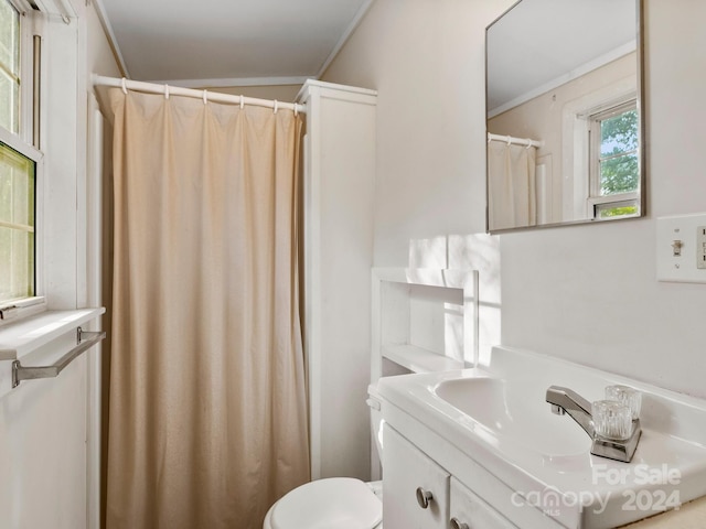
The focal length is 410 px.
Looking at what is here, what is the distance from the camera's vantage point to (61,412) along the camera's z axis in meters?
1.30

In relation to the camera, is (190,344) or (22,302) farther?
(190,344)

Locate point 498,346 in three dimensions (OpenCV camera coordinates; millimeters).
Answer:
(406, 230, 1160)

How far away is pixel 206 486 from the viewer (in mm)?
1810

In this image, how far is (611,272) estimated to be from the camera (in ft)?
2.83

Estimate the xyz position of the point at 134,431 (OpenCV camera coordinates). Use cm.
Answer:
(-91, 70, 173)

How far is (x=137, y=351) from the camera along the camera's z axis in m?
1.72

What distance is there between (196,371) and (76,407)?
0.48 meters

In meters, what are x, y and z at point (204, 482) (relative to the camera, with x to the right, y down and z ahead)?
(-0.65, 0.95, 1.82)

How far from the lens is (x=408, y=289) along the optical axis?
6.00 ft

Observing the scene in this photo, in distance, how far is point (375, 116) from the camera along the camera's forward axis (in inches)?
76.9

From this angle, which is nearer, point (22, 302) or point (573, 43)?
point (573, 43)

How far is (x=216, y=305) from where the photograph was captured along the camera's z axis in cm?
182

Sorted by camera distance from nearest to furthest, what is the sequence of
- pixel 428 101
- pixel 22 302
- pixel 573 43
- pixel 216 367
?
pixel 573 43, pixel 22 302, pixel 428 101, pixel 216 367

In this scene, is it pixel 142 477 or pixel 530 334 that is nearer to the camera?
pixel 530 334

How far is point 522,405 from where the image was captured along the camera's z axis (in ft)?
3.33

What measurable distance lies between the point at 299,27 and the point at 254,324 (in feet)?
4.89

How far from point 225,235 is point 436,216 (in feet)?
3.15

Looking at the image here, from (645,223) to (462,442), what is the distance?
54 cm

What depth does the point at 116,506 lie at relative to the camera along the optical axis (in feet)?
5.61

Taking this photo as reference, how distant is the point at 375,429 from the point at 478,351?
646 mm

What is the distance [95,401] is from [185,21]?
5.78ft

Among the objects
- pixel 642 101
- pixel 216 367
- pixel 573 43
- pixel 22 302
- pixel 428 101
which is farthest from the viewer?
pixel 216 367
